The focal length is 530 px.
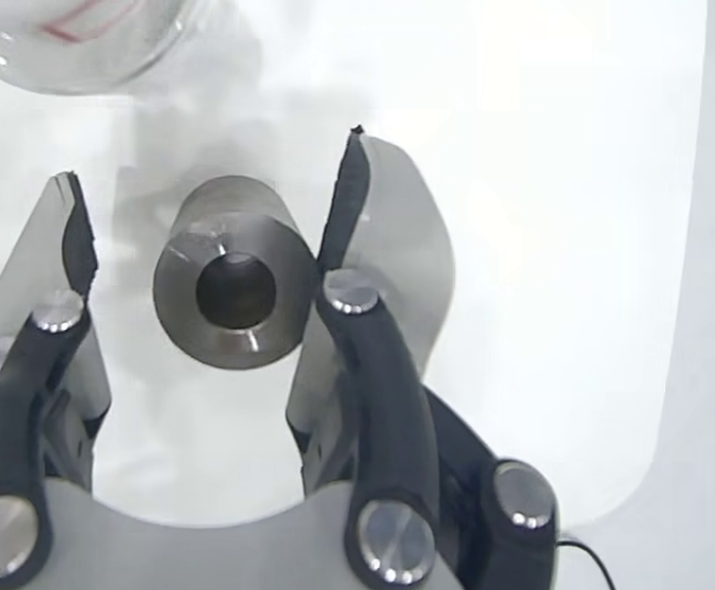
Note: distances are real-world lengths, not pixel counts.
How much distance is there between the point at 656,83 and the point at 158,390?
0.18m

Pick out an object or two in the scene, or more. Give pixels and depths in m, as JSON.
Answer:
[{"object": "small metal tube", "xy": [228, 288], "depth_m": 0.104}]

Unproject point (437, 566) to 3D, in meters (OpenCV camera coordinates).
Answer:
(0.009, 0.031, 0.071)

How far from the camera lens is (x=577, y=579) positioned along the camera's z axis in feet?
3.22

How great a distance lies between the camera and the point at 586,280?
18.7 centimetres

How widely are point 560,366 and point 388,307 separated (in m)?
0.11

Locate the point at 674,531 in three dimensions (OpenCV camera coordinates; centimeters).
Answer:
(48.0, 35.7, 99.1)

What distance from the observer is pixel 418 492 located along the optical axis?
75 millimetres

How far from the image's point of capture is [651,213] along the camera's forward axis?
183 millimetres

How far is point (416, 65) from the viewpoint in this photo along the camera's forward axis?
0.15 m

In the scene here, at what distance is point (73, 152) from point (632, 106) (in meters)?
0.17

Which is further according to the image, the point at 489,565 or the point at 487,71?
the point at 487,71

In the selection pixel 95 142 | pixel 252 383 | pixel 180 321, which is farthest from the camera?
pixel 252 383

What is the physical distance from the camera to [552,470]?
0.21 metres

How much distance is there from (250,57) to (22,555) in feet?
0.43

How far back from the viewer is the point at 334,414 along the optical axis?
8.9cm

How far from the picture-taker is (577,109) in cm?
16.7

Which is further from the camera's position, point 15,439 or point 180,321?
point 180,321
